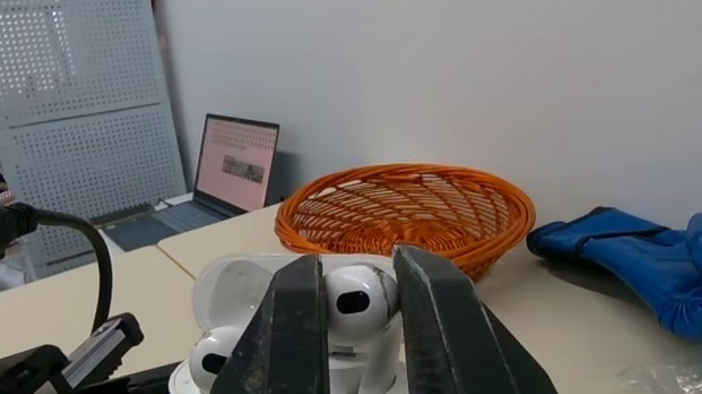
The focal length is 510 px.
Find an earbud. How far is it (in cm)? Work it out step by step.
Position in the image: (216, 345)
Edges: (195, 381), (226, 326)
Size in pixels = sqrt((226 - 195)^2 + (381 - 326)^2) = 63 px
Real size ≈ 1.5 cm
Depth = focal length * real size / size in pixels = 510 * 1.5 / 63 = 12.1 cm
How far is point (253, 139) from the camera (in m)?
1.09
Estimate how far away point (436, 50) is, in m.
0.71
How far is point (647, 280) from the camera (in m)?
0.43
